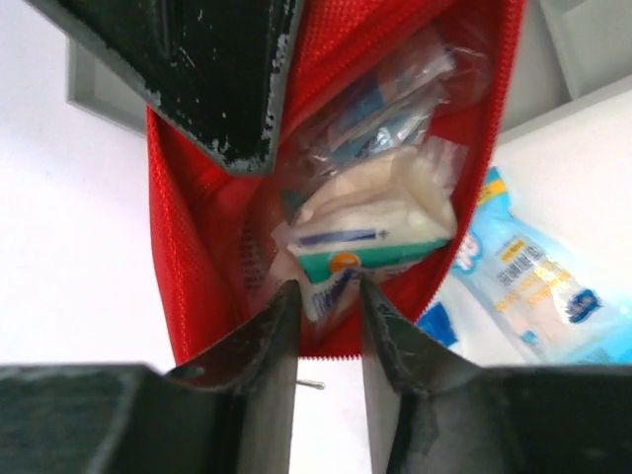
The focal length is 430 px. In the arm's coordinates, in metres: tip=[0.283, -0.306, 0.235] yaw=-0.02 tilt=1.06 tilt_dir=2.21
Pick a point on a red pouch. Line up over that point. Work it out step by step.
Red pouch: pixel (194, 257)
Spot straight below the gripper: (329, 289)
Error right in the picture ~ 0.011 m (measured in the arm's xy plane; from this camera angle, the point appears left of the landing spot)
Error up in the picture ~ 0.019 m
Picture right, in the arm's axes = (cos(yaw), sin(yaw)) = (cos(-0.02), sin(-0.02)) = (1.000, -0.020)
Picture up, in the arm's axes = (-sin(yaw), cos(yaw)) = (0.020, 1.000)
Move = error right * picture right + error up * picture up = 0.011 * (1.000, -0.020) + 0.019 * (0.020, 1.000) = (0.011, 0.019) m
Target = tip + move = (0.283, -0.306) + (0.011, 0.019) = (0.294, -0.287) m
Distance to move = sqrt(0.011**2 + 0.019**2) = 0.022 m
Lined up to begin with (within 0.02 m)? 0.022 >= 0.02, so no
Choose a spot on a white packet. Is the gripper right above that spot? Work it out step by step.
White packet: pixel (372, 218)
Spot straight below the gripper: (329, 289)
Error right in the picture ~ 0.029 m
Error up in the picture ~ 0.027 m
Picture right, in the arm's axes = (cos(yaw), sin(yaw)) = (cos(-0.02), sin(-0.02)) = (1.000, -0.020)
Picture up, in the arm's axes = (-sin(yaw), cos(yaw)) = (0.020, 1.000)
Move = error right * picture right + error up * picture up = 0.029 * (1.000, -0.020) + 0.027 * (0.020, 1.000) = (0.030, 0.026) m
Target = tip + move = (0.283, -0.306) + (0.030, 0.026) = (0.313, -0.280) m
Distance to move = sqrt(0.030**2 + 0.026**2) = 0.040 m
Lined up (within 0.02 m)? 0.040 >= 0.02, so no
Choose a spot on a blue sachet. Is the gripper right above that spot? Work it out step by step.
Blue sachet: pixel (545, 297)
Spot straight below the gripper: (329, 289)
Error right in the picture ~ -0.003 m
Error up in the picture ~ -0.040 m
Picture right, in the arm's axes = (cos(yaw), sin(yaw)) = (cos(-0.02), sin(-0.02)) = (1.000, -0.020)
Picture up, in the arm's axes = (-sin(yaw), cos(yaw)) = (0.020, 1.000)
Move = error right * picture right + error up * picture up = -0.003 * (1.000, -0.020) + (-0.040) * (0.020, 1.000) = (-0.004, -0.040) m
Target = tip + move = (0.283, -0.306) + (-0.004, -0.040) = (0.279, -0.346) m
Distance to move = sqrt((-0.004)**2 + (-0.040)**2) = 0.040 m
Lined up (within 0.02 m)? 0.040 >= 0.02, so no
